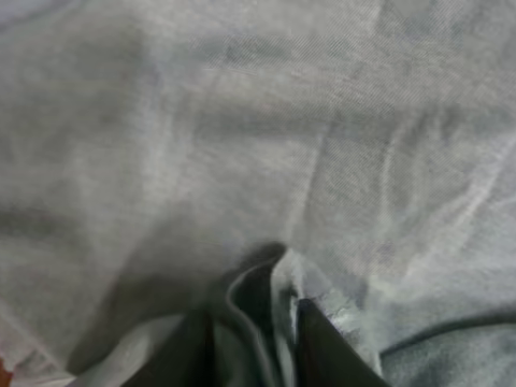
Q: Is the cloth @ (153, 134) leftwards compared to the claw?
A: Yep
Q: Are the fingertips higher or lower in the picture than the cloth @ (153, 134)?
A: Lower
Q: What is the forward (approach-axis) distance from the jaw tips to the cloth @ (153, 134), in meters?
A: 0.028
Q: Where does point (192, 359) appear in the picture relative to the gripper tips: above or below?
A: Below
